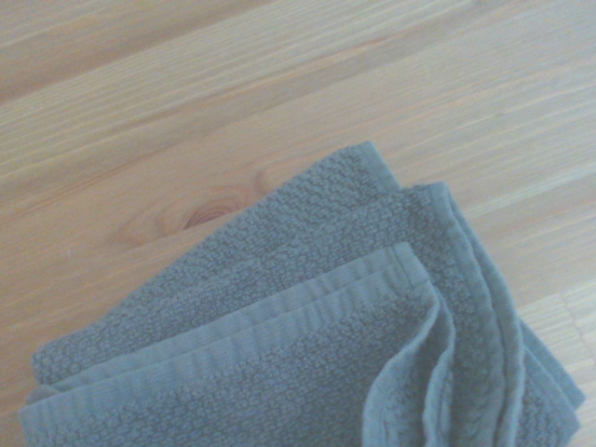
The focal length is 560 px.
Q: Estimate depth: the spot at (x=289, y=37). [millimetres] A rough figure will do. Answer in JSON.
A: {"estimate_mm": 311}
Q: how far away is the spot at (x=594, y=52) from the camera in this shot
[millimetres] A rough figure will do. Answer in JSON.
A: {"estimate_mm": 297}
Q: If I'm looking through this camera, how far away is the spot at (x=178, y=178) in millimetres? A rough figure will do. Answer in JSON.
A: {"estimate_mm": 295}
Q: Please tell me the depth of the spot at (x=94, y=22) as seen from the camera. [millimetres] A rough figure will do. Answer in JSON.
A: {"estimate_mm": 322}
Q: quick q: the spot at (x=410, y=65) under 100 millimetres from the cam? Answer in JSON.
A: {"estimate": false}
